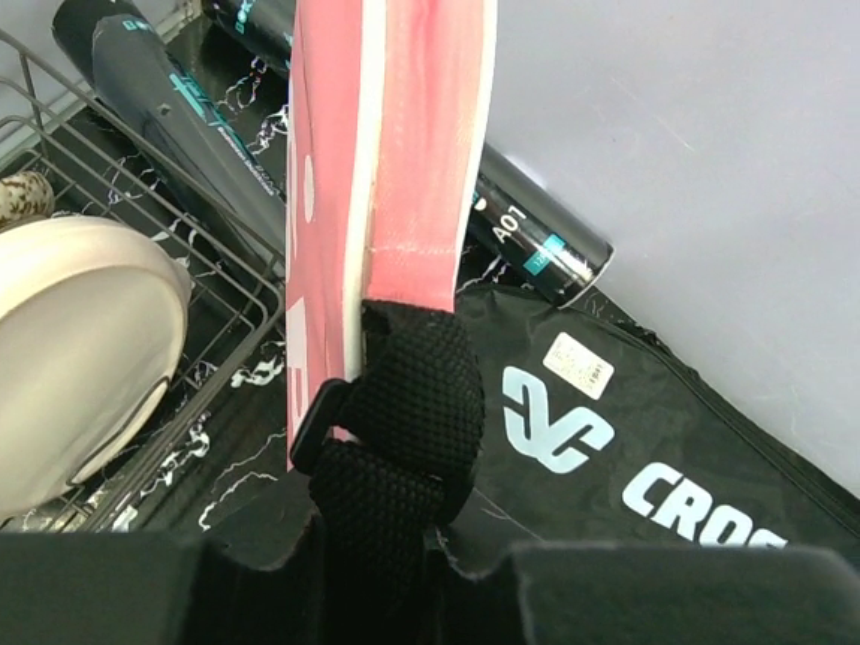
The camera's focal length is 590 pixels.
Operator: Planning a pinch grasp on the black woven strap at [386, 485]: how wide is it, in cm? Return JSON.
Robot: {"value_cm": 3.0}
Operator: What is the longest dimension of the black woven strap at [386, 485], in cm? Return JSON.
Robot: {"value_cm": 4.3}
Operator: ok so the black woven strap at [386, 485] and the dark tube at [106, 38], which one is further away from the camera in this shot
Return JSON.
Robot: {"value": "dark tube"}
